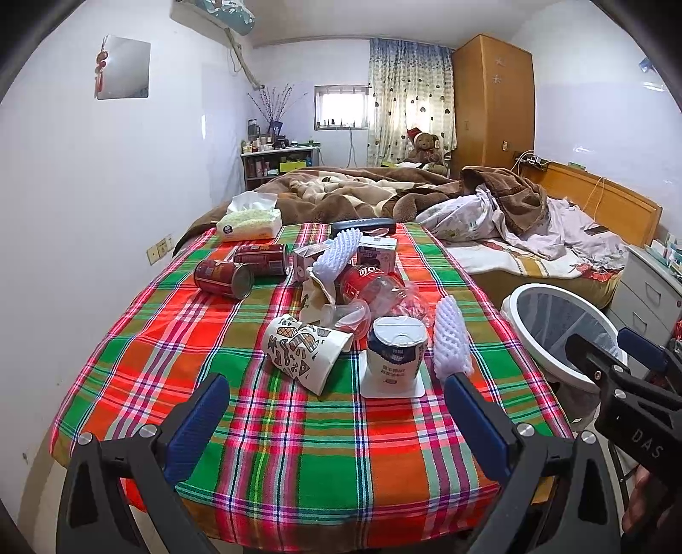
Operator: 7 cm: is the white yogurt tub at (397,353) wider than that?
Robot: Nope.
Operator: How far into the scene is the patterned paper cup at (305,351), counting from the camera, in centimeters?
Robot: 23.4 cm.
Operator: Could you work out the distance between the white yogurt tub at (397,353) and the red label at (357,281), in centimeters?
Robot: 11.7 cm.
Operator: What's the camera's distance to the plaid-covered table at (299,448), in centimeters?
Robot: 18.0 cm.
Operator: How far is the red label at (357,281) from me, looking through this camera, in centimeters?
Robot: 29.6 cm.
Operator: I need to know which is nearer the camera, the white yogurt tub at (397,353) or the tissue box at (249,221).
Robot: The white yogurt tub.
